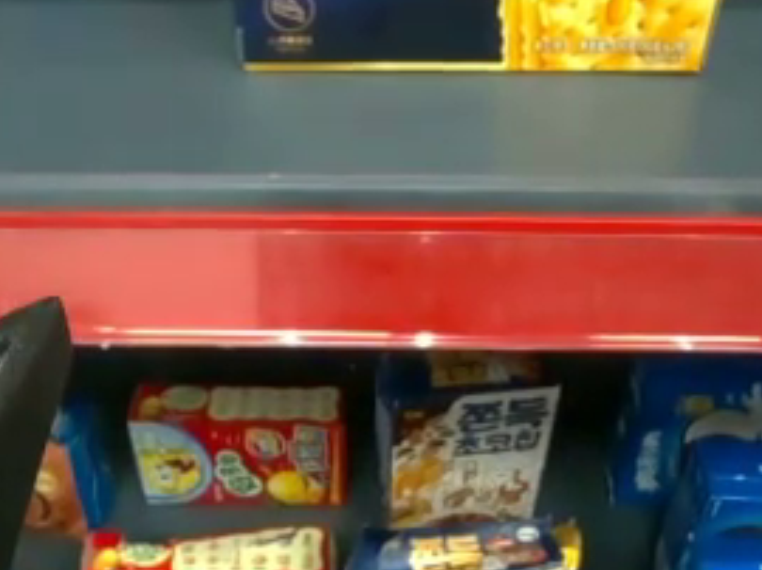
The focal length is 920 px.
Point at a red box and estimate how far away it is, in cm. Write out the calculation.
Pixel: (235, 444)
Endpoints: (134, 444), (342, 444)
Span in the image = 342 - 134 = 208 px
Real span ≈ 14.3 cm
Distance = focal length · real span / span in the image = 920 · 14.3 / 208 = 63.2 cm
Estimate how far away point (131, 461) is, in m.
0.672
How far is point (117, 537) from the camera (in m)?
0.563
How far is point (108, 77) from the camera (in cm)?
31.4
